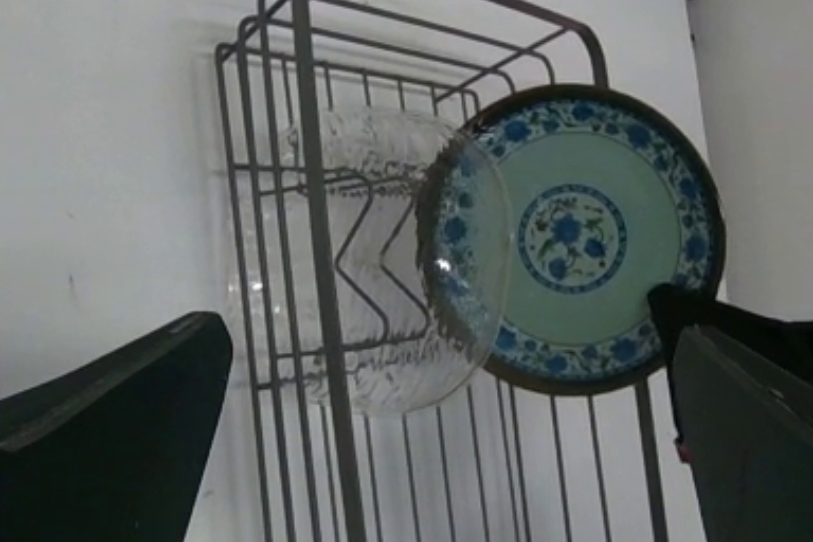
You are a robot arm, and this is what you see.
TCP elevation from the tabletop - 26 centimeters
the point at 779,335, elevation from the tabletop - 24 centimeters
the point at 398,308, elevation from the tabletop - 8 centimeters
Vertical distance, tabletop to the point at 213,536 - 0 centimeters
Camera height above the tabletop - 36 centimeters
